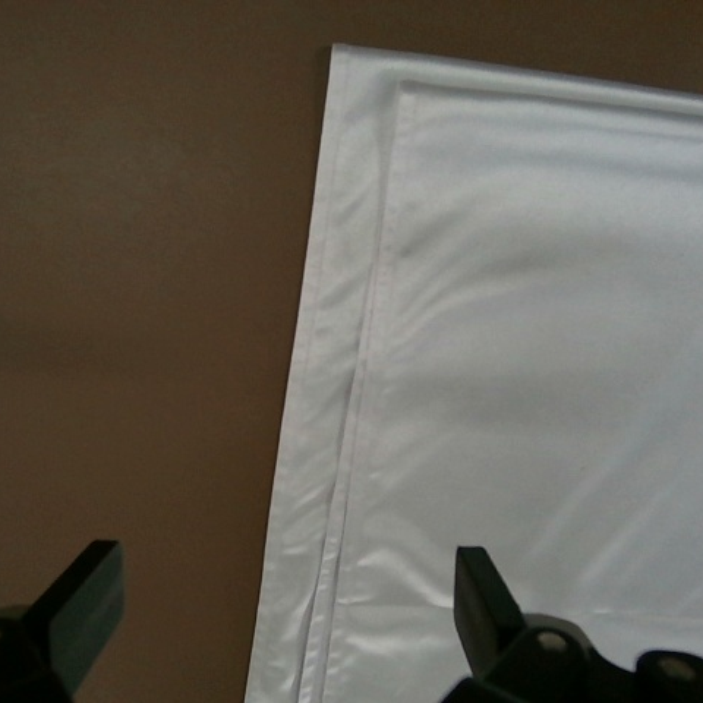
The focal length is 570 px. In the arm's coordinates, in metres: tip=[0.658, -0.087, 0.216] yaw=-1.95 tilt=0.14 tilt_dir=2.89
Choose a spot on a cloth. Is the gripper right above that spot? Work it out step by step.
Cloth: pixel (530, 380)
Where the gripper would land: (303, 379)
Gap right in the picture ≈ 0.153 m
Gap up in the picture ≈ -0.005 m
Picture right, in the arm's axes = (cos(yaw), sin(yaw)) = (cos(-1.95), sin(-1.95)) = (-0.370, -0.929)
Picture up, in the arm's axes = (-sin(yaw), cos(yaw)) = (0.929, -0.370)
Move = gap right × picture right + gap up × picture up = 0.153 × (-0.370, -0.929) + (-0.005) × (0.929, -0.370) = (-0.061, -0.140) m
New position = tip + move = (0.658, -0.087) + (-0.061, -0.140) = (0.597, -0.227) m
Length of the move = √((-0.061)² + (-0.140)²) = 0.153 m
Lined up (within 0.02 m)? 0.153 ≥ 0.02, so no
